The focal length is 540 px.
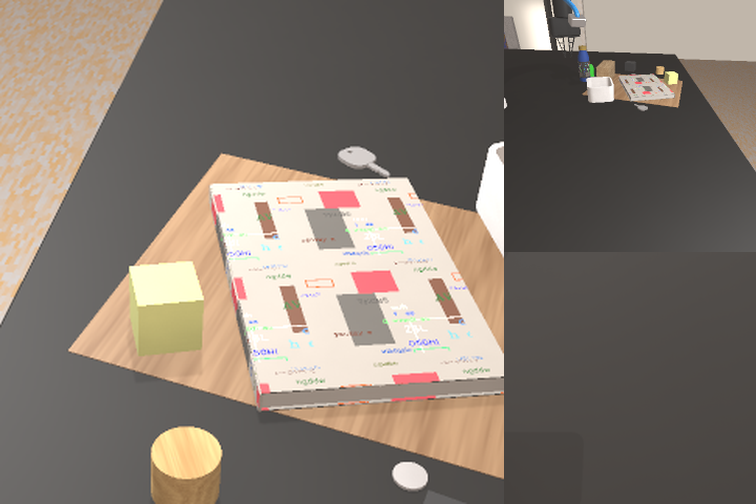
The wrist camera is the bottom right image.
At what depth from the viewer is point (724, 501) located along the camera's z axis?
0.260 m

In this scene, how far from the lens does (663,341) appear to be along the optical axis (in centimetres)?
22.7

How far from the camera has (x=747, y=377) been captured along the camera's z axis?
0.238 metres

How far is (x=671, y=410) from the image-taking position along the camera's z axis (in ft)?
0.784

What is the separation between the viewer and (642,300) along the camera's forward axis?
220mm

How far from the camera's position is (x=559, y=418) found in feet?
0.768
